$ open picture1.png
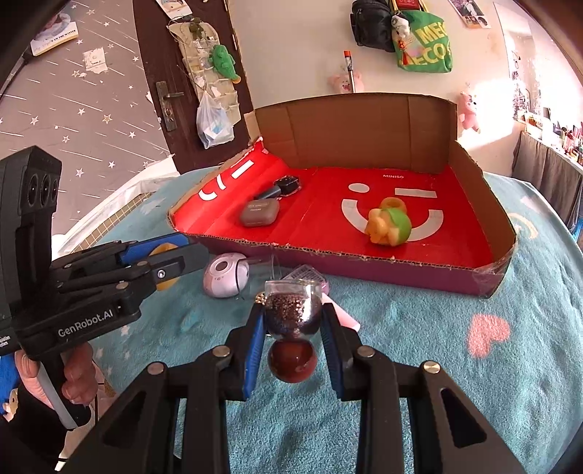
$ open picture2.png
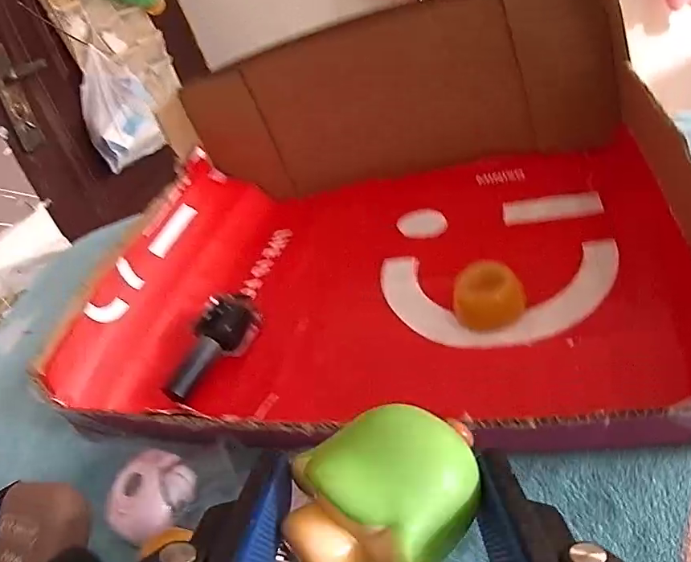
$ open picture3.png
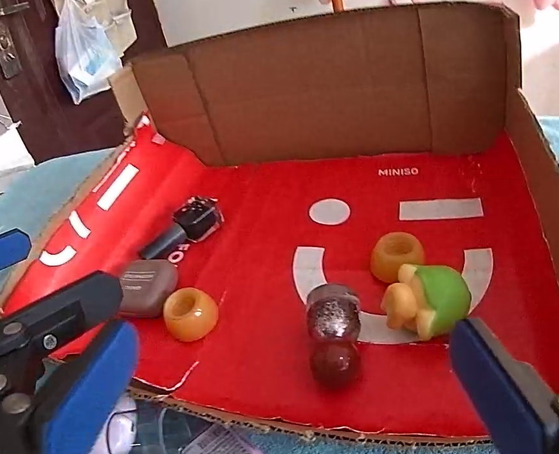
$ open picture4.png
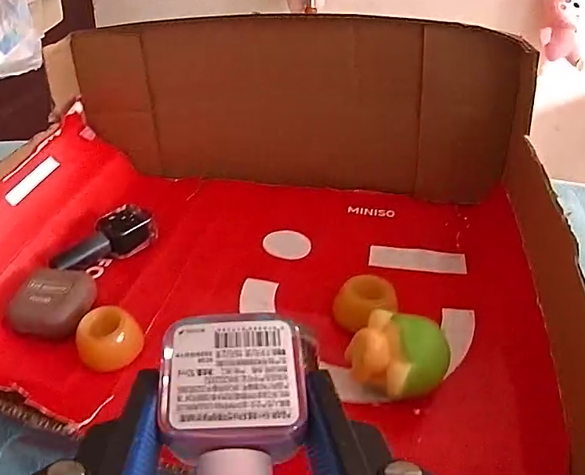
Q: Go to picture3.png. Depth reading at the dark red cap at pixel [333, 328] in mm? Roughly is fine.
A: Estimated at 205 mm.
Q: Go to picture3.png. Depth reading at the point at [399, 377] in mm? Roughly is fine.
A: About 195 mm from the camera.
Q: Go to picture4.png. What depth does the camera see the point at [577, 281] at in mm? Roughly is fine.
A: Roughly 184 mm from the viewpoint.
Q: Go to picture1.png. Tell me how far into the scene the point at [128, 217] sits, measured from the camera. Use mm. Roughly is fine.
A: About 470 mm from the camera.
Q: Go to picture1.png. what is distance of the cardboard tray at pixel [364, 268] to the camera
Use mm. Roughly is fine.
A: Maybe 173 mm.
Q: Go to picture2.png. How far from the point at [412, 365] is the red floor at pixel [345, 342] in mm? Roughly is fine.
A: My estimate is 44 mm.
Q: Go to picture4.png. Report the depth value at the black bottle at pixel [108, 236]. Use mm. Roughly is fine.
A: Close to 305 mm.
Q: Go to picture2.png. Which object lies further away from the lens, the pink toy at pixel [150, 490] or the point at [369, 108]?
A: That would be the point at [369, 108].
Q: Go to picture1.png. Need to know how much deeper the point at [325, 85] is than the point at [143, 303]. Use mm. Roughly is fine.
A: 840 mm behind.
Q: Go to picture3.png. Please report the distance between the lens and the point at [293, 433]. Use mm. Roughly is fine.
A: It's about 148 mm away.
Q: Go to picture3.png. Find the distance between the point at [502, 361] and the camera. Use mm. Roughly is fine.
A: The point at [502, 361] sits about 80 mm away.
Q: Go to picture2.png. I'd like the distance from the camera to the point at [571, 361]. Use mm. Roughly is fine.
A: I'd estimate 200 mm.
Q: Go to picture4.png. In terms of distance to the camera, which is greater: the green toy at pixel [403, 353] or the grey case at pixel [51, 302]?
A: The grey case.
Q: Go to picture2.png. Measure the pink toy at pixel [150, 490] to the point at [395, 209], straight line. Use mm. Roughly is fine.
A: That's roughly 251 mm.
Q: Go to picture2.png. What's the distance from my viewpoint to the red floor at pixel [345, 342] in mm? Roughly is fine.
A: Close to 262 mm.
